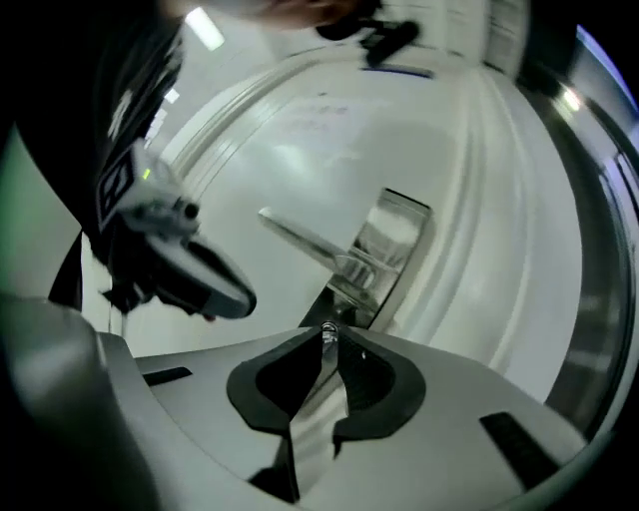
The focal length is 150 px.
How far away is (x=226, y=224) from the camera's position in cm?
26.8

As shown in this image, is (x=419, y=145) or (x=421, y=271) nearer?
(x=421, y=271)

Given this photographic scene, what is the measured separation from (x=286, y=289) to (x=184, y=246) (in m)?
0.132

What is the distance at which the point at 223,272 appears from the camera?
0.131m

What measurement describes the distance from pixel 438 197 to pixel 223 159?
0.523 meters

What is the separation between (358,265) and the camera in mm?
118

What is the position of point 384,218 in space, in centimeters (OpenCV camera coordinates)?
(7.9, -4.5, 18.0)

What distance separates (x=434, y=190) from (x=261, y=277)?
280 millimetres

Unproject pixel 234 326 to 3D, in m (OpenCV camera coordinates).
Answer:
(-0.141, 0.117, 0.208)

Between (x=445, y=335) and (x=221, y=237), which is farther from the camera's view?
(x=221, y=237)

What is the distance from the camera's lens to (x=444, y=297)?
11.5cm

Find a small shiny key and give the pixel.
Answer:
(327,333)

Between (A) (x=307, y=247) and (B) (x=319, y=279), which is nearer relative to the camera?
(A) (x=307, y=247)

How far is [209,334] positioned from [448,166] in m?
0.493

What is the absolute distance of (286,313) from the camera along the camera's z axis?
0.191 m

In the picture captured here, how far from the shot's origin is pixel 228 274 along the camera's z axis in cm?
12.6

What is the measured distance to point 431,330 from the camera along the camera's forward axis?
11.1cm

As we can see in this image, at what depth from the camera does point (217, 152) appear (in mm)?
385
